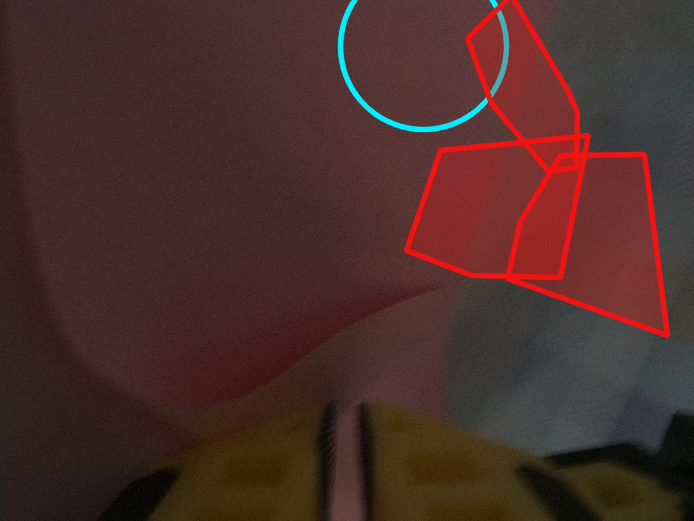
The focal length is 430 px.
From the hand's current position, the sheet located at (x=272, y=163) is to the left.
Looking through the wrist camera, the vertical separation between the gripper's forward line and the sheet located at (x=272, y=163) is 0.058 meters up.
